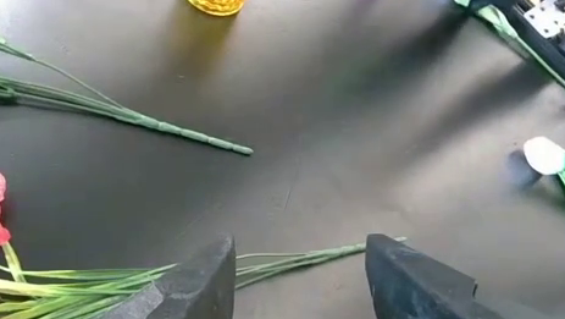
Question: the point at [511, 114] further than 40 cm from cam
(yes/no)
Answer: yes

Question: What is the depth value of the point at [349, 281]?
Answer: approx. 29.5 cm

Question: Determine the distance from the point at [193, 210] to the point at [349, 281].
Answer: approx. 12.8 cm

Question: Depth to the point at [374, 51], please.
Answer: approx. 45.7 cm

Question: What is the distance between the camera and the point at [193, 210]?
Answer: approx. 27.4 cm

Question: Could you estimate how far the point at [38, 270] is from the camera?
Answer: approx. 21.7 cm

